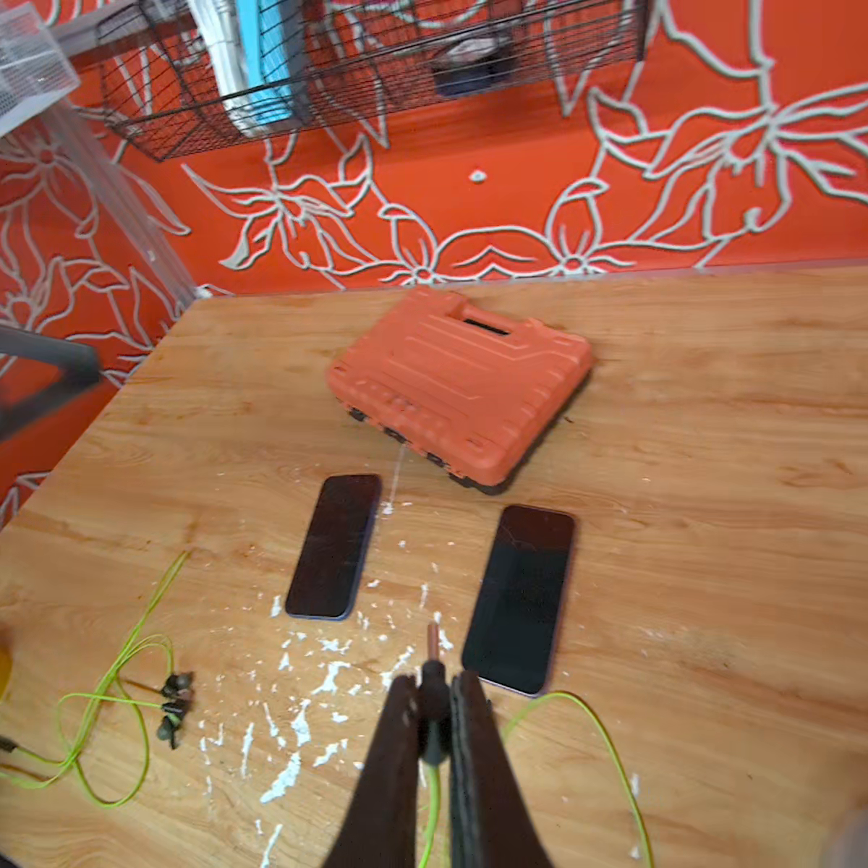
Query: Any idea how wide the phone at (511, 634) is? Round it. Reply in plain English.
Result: Looks like 0.07 meters.
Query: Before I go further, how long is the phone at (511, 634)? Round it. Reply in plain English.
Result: 0.15 meters.
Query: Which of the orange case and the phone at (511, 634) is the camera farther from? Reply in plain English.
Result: Farther: the orange case
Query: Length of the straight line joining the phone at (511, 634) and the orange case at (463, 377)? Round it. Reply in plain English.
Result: They're about 0.24 meters apart.
